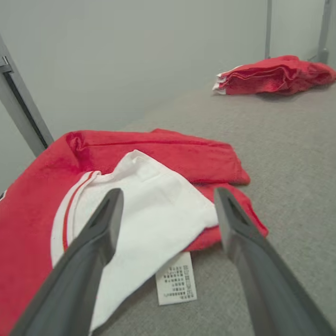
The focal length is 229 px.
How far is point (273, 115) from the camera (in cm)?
32.0
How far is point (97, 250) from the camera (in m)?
0.076
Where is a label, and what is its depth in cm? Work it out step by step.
Location: (176, 281)
Endpoints: (156, 281), (194, 275)
Span in the image = √((194 - 156)² + (281 - 275)²) = 38 px
Actual span ≈ 2.6 cm
Depth = focal length × actual span / span in the image = 229 × 2.6 / 38 = 15.7 cm
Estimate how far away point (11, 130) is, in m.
0.549
